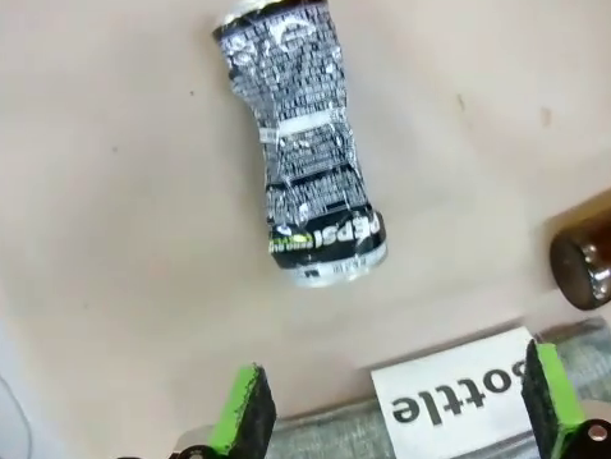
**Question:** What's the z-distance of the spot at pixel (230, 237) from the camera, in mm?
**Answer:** The depth is 254 mm.

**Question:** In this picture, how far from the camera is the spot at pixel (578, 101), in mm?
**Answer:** Roughly 251 mm from the viewpoint.

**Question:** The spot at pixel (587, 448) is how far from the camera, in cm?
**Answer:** Somewhere near 8.1 cm.

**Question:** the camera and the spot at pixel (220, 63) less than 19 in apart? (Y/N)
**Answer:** Y

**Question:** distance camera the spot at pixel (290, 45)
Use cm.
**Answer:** Somewhere near 18.1 cm.

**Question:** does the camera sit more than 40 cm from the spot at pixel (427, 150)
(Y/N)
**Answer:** N

